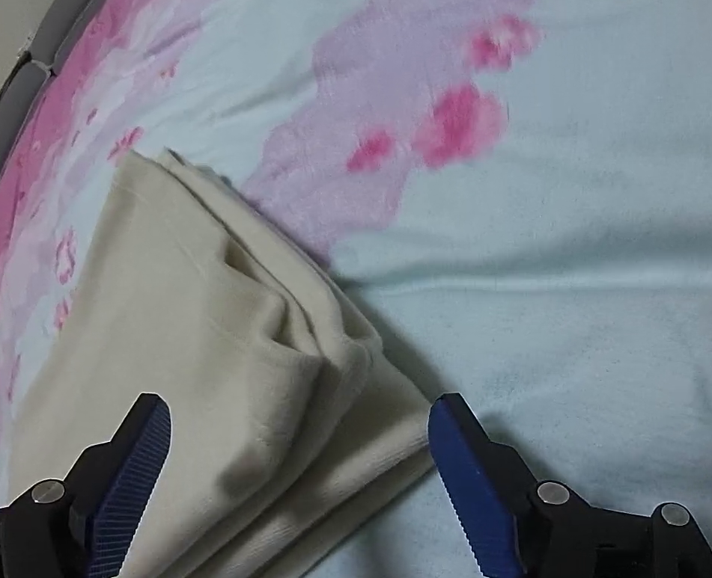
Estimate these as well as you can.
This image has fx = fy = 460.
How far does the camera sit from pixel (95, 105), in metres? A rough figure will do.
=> About 0.60 metres
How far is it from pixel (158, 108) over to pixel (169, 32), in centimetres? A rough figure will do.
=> About 19 centimetres
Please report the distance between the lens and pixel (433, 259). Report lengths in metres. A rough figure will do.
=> About 0.16 metres
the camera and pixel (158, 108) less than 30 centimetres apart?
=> No
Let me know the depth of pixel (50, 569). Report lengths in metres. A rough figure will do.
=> About 0.05 metres
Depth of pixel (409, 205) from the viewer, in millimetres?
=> About 182 millimetres
